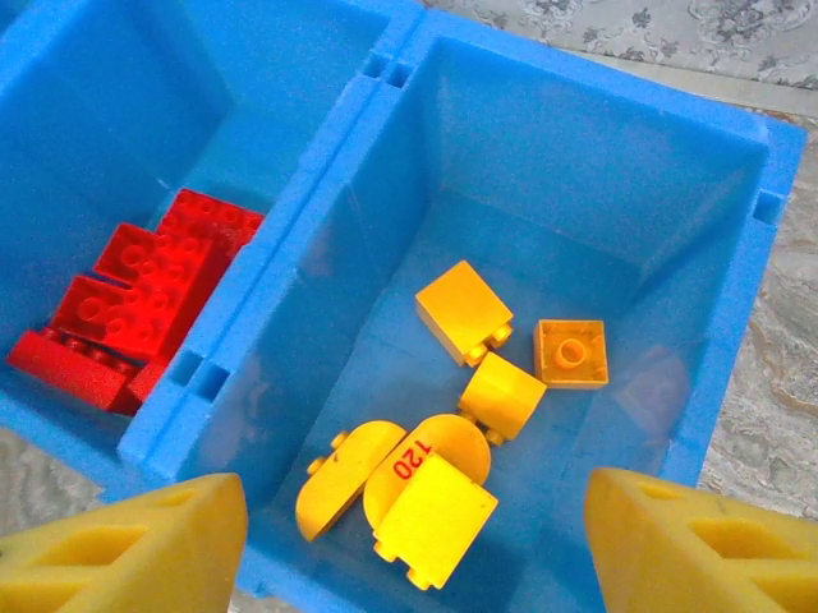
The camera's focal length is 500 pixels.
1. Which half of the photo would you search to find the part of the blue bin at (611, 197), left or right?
right
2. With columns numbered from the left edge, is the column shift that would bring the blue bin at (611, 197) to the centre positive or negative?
negative
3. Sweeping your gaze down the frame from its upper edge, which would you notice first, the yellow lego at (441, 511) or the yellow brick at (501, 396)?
the yellow brick
